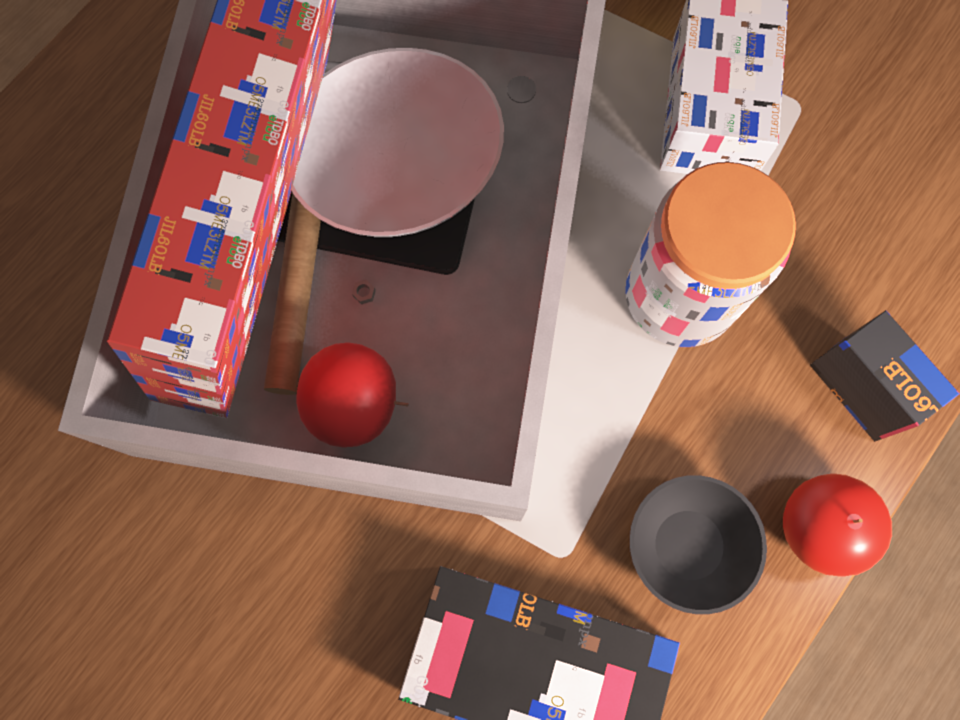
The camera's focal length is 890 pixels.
Guess how far the surface at [425, 440] is from the lens. [millimeters] No need to be exact. -> ~679 mm.
What's the depth of the box at [531, 658] in this frame? [millimeters] No need to be exact. -> ~606 mm.
I'd like the distance from the camera to the bowl at [698, 544]. [millimeters] No need to be exact. -> ~658 mm.
The surface at [847, 371] and the surface at [197, 155]: which one is nearer to the camera? -> The surface at [197, 155].
